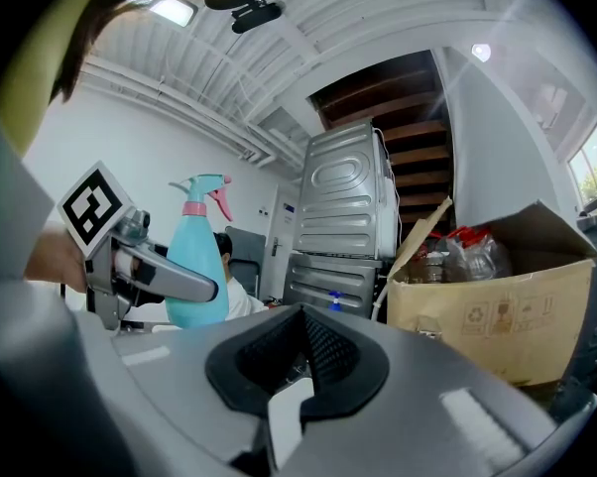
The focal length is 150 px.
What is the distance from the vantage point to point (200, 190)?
0.545ft

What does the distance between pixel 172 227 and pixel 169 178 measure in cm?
59.1

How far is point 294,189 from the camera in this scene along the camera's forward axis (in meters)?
2.915

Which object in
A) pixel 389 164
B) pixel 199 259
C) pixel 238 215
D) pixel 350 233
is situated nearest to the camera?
pixel 199 259

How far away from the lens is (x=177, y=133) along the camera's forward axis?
1.359 metres

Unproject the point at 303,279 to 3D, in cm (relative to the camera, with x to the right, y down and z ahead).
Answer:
(2.9, 21.9, 79.3)

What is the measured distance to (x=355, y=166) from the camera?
707mm

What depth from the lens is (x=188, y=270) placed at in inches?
5.24

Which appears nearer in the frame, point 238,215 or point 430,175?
point 430,175

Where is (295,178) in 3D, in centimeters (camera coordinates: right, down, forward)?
(-7.2, -117.7, 283.5)

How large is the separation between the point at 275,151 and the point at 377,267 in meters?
2.083

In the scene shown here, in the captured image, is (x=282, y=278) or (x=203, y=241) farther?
(x=282, y=278)

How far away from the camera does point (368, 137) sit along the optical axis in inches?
26.74

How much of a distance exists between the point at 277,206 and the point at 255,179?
601 millimetres

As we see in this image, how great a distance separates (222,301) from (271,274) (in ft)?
8.092

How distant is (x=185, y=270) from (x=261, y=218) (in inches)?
91.89

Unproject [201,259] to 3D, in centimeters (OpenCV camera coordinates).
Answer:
(-10.7, 2.4, 15.0)

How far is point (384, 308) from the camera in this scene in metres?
0.562

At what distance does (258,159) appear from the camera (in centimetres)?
213.8

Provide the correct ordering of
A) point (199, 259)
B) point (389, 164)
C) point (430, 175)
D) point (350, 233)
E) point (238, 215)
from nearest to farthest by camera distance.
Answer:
point (199, 259) → point (350, 233) → point (389, 164) → point (430, 175) → point (238, 215)

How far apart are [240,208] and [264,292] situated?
1392 mm

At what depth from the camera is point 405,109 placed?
2.969 feet

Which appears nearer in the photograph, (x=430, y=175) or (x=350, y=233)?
(x=350, y=233)
